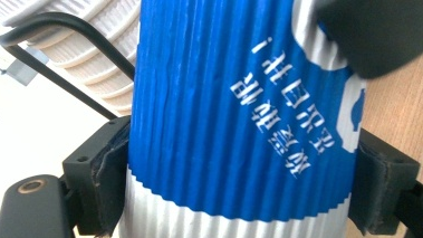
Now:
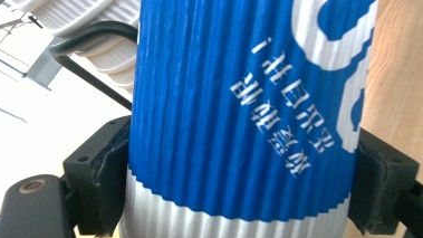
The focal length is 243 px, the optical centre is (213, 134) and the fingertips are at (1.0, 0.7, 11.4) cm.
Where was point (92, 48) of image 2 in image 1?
[42, 40]
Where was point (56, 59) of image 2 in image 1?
[7, 50]
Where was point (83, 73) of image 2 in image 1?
[39, 66]
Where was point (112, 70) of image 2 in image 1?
[67, 64]
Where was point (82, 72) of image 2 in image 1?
[38, 65]
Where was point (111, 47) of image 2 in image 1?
[62, 40]
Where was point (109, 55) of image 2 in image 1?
[62, 48]
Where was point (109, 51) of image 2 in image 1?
[61, 44]
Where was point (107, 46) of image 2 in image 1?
[58, 38]
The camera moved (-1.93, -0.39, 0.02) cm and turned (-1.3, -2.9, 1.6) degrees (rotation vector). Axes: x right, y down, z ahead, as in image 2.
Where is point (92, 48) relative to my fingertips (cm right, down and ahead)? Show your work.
Same point in image 1: (42, 40)
Lens distortion: small
With the camera's turn undone = (42, 40) rotated by (1.3, 2.9, -1.6) degrees = (56, 41)
Parallax in x = 56 - 92 = -36 px
Pixels from centre = 56 - 213 = -157 px
Depth = (focal length · move right - pixels from centre · move ahead) / parallax = (243 · (-1.93) - (-157) · 0.02) / (-36) = (-468.99 - (-3.14)) / (-36) = -465.85 / (-36) = 12.9 cm
Right of the camera = (x - centre x) · depth / focal length = (92 - 213) · 12.9 / 243 = -6.4 cm
Down from the camera = (y - centre y) · depth / focal length = (48 - 134) · 12.9 / 243 = -4.6 cm
From the fingertips = (right, down, depth) - fingertips = (-6.4, -4.6, 12.9) - (1.0, 0.7, 11.4) = (-7.4, -5.3, 1.5) cm
Is that point where the fingertips would close? no
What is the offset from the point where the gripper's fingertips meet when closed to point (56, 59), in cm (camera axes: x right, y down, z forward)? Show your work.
Same point in image 1: (7, 50)
Lens distortion: small
With the camera's turn undone = (7, 50) rotated by (1.3, 2.9, -1.6) degrees = (24, 53)
Parallax in x = 24 - 56 = -32 px
Pixels from centre = 24 - 213 = -189 px
Depth = (focal length · move right - pixels from centre · move ahead) / parallax = (243 · (-1.93) - (-189) · 0.02) / (-32) = (-468.99 - (-3.78)) / (-32) = -465.21 / (-32) = 14.5 cm
Right of the camera = (x - centre x) · depth / focal length = (56 - 213) · 14.5 / 243 = -9.4 cm
Down from the camera = (y - centre y) · depth / focal length = (59 - 134) · 14.5 / 243 = -4.5 cm
From the fingertips = (right, down, depth) - fingertips = (-9.4, -4.5, 14.5) - (1.0, 0.7, 11.4) = (-10.4, -5.2, 3.1) cm
Is that point where the fingertips would close? no
